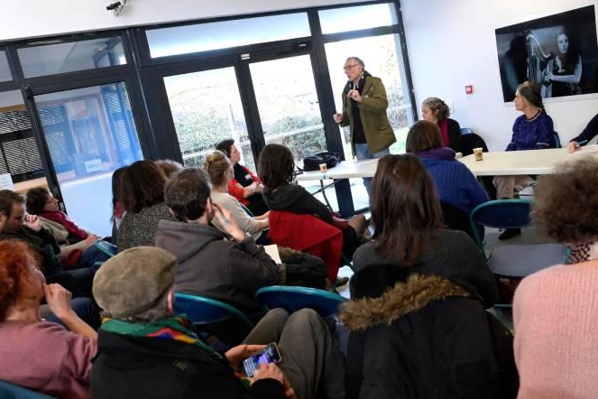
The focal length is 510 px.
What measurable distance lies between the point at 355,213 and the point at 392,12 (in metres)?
3.00

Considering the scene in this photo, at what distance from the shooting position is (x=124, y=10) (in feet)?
16.6

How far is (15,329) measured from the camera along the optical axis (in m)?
1.60

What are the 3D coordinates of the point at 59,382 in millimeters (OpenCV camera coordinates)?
(-723, 555, 1584)

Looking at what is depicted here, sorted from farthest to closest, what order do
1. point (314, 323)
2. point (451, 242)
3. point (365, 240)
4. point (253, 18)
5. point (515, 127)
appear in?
point (253, 18), point (515, 127), point (365, 240), point (314, 323), point (451, 242)

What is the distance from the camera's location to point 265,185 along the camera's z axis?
119 inches

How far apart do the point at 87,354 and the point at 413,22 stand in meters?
6.21

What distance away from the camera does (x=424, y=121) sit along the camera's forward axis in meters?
2.96

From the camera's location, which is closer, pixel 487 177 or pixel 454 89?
pixel 487 177

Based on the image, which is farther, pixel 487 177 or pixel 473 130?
pixel 473 130

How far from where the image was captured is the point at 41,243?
3512 millimetres

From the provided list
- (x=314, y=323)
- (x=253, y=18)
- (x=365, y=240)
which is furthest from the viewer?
(x=253, y=18)

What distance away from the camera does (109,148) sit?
539 centimetres

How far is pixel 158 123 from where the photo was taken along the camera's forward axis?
216 inches

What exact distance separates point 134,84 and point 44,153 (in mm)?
1099

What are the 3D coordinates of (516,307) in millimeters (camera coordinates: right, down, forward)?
(501, 248, 1139)

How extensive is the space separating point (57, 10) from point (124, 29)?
623 mm

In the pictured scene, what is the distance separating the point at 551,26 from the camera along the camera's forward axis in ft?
16.8

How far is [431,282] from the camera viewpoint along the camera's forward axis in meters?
1.35

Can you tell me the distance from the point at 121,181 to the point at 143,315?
1676mm

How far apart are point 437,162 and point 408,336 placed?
5.19 feet

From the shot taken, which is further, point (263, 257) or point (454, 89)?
point (454, 89)

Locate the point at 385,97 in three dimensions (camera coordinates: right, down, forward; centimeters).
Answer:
(88, -104, 512)
